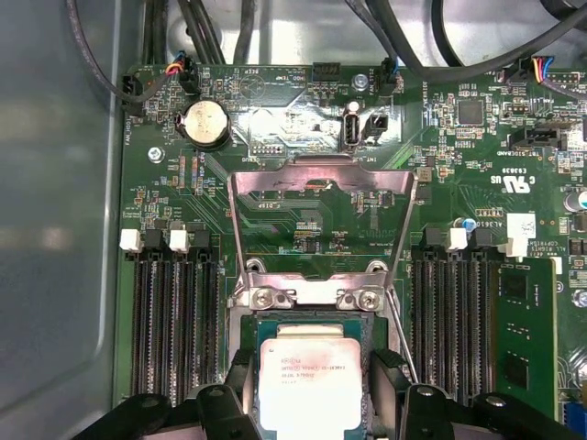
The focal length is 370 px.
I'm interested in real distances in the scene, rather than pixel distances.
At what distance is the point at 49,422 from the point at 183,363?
0.052 m

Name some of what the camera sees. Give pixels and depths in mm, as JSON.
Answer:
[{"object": "cover", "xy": [321, 171], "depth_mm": 165}]

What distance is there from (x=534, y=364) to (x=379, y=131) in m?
0.112

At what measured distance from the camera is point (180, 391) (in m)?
0.161

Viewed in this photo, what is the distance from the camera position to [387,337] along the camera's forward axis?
0.161 m

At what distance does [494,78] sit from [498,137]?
28 mm

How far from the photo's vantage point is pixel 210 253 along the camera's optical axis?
0.154 metres

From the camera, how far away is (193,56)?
187 mm

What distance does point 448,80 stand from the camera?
162 mm

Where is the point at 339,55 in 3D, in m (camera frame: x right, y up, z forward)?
(0.025, 0.086, 0.186)

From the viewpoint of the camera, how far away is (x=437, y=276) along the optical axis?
0.532ft

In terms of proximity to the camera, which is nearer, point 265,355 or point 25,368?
point 25,368

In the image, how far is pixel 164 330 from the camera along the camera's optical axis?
0.532 ft

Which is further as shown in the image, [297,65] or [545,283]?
[297,65]

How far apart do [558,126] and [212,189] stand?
6.44 inches

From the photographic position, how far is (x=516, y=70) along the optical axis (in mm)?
164

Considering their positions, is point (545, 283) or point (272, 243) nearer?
point (545, 283)

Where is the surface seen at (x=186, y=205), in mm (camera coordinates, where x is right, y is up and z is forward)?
(-48, 8, 168)
